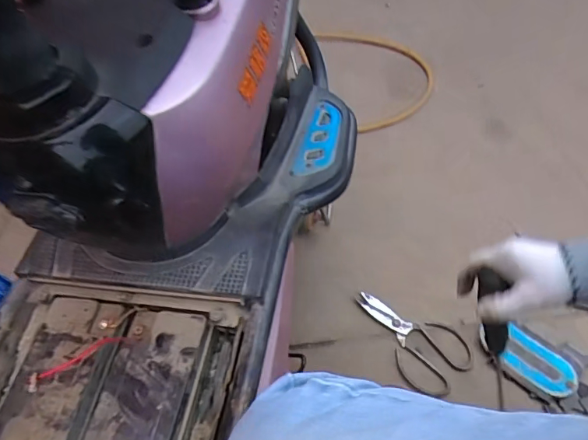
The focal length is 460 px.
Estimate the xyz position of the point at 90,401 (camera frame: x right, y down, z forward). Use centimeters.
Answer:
(-17.1, 15.3, 39.4)

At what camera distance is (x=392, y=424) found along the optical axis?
0.916ft

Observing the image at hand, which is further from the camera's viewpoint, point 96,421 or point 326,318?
point 326,318

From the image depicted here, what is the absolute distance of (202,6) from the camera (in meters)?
0.36

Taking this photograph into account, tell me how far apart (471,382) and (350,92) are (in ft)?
3.04

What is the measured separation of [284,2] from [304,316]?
48.9 cm

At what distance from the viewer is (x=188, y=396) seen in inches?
15.51

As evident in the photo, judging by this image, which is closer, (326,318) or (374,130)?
(326,318)

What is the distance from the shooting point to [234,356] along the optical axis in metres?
0.41

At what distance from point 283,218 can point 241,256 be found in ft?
0.24

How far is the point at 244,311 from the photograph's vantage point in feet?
1.39

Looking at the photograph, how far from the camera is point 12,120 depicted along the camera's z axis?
29.0 cm

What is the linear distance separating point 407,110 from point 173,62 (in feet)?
2.75

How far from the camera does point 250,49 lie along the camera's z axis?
37.3 cm

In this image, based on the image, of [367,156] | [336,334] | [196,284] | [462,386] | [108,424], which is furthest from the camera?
[367,156]

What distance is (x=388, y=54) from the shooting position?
136.1 cm

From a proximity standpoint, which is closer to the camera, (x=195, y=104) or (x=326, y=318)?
(x=195, y=104)

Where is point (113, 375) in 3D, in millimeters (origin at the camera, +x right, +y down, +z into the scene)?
(-154, 134, 399)

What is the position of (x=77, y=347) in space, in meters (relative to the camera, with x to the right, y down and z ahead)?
(-0.194, 0.115, 0.420)

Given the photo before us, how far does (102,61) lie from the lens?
31.5cm

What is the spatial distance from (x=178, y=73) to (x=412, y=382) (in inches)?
22.16

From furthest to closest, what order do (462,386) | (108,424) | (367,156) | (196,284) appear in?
(367,156) > (462,386) > (196,284) > (108,424)

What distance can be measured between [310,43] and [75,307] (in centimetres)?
47.4
